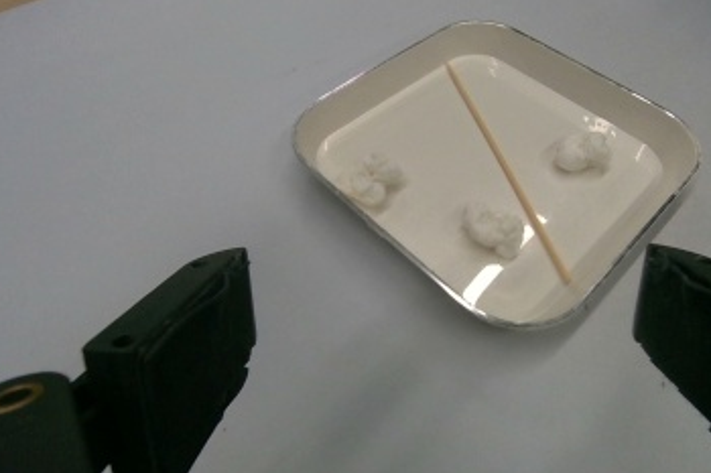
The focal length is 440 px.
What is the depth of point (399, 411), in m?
0.15
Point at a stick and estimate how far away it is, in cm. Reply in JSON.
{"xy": [506, 173], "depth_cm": 21.0}
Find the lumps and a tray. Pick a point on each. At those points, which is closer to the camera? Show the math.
Lumps: pixel (492, 228), depth ≈ 18.0 cm
Tray: pixel (425, 126), depth ≈ 22.8 cm
Depths: 18.0 < 22.8
Closer to the camera: lumps
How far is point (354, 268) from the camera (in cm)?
18.3
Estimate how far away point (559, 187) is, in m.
0.21
